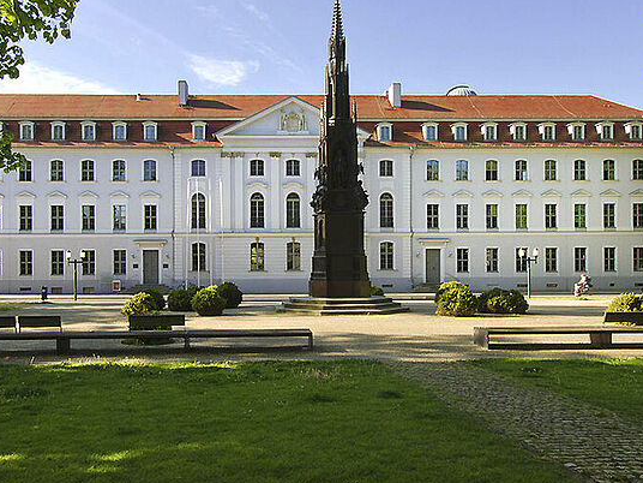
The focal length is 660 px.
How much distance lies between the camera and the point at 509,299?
24.1 meters

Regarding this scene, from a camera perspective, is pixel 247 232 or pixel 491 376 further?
pixel 247 232

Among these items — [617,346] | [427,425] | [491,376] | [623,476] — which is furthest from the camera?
[617,346]

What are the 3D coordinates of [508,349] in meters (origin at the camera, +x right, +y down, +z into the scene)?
(3.91, 2.25, 14.75)

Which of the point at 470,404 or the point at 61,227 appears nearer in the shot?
the point at 470,404

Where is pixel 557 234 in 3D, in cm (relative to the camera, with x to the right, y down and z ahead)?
(1632, -58, 4833)

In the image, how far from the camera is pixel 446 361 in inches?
504

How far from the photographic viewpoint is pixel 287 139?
4456 centimetres

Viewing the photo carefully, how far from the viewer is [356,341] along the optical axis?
15774 mm

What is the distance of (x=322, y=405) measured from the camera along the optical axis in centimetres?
830

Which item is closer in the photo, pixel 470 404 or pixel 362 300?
pixel 470 404

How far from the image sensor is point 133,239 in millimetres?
44695

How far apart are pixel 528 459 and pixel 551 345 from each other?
351 inches

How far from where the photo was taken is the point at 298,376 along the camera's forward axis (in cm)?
1047

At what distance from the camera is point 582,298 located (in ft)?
124

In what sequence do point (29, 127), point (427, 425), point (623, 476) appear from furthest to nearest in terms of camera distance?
point (29, 127) > point (427, 425) > point (623, 476)

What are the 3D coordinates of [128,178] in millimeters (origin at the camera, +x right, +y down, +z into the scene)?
(-13386, -4375, 44769)

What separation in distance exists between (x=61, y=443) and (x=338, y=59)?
69.3 feet

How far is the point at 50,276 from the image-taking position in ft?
144

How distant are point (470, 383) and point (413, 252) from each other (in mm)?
36969

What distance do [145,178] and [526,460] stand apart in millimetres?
41552

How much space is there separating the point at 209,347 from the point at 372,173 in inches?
1336

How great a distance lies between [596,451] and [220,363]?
23.2 feet
